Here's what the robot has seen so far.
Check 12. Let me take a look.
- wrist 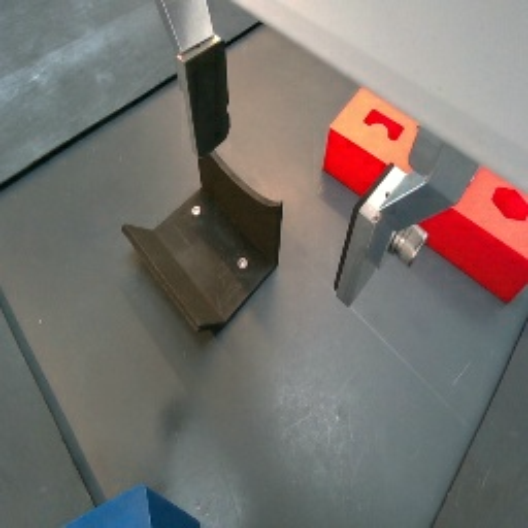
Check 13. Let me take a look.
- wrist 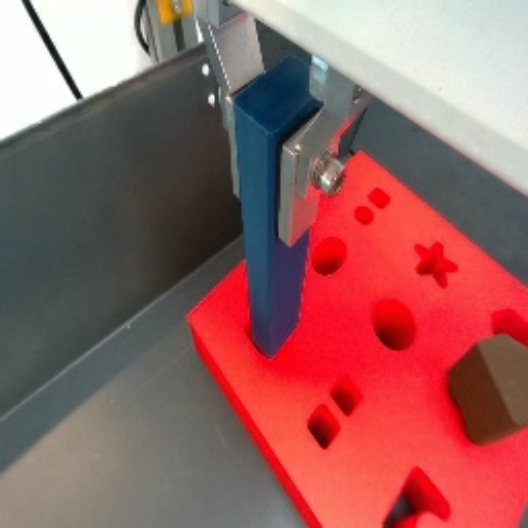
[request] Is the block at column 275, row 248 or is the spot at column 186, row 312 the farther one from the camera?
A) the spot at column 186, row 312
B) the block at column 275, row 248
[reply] A
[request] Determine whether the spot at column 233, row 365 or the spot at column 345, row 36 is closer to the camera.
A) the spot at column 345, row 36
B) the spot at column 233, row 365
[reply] A
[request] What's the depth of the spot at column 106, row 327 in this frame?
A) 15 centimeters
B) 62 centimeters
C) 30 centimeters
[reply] C
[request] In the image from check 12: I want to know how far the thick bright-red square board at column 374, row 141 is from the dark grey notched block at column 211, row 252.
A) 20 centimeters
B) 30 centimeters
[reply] A
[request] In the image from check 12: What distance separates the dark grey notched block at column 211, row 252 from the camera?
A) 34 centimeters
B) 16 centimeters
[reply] A
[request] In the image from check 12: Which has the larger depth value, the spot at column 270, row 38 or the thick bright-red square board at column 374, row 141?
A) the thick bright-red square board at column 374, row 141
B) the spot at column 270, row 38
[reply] B
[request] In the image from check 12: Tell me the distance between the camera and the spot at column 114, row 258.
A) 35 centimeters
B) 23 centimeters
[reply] A
